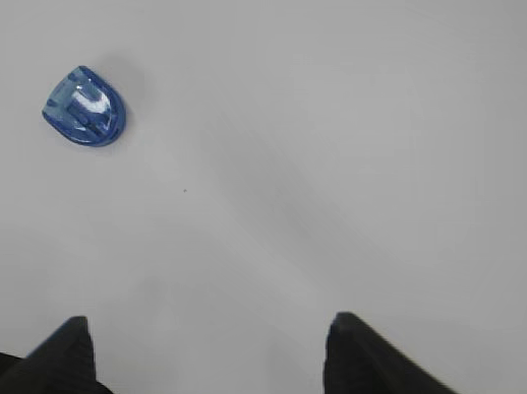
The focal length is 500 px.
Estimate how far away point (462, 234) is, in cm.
27.7
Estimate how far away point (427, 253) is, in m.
0.280
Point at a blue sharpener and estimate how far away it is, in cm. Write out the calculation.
Position in the image: (84, 107)
Endpoints: (57, 84), (117, 137)
Size in pixels = sqrt((117 - 57)^2 + (137 - 84)^2) = 80 px
Real size: about 4.2 cm
Distance = focal length * real size / size in pixels = 500 * 4.2 / 80 = 26.2 cm
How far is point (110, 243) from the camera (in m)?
0.290
